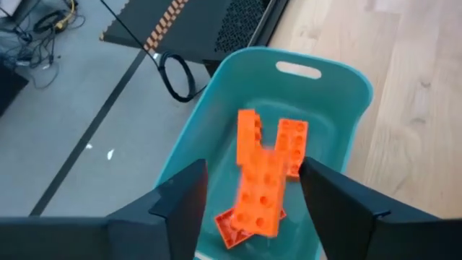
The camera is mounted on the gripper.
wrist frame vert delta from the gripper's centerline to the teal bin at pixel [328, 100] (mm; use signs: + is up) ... 2
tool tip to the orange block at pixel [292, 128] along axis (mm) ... 135
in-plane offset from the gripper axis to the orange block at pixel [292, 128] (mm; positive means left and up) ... (-52, -25)
